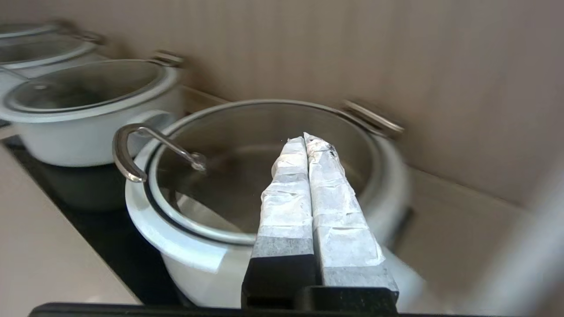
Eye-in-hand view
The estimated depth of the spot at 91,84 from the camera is 677 mm.
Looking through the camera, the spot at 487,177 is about 428 mm away.
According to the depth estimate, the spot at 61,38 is 971 mm from the camera.
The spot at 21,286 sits 341 mm from the camera.
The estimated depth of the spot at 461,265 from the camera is 339 mm.
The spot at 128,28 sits 904 mm from the camera.
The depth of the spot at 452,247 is 361 mm.
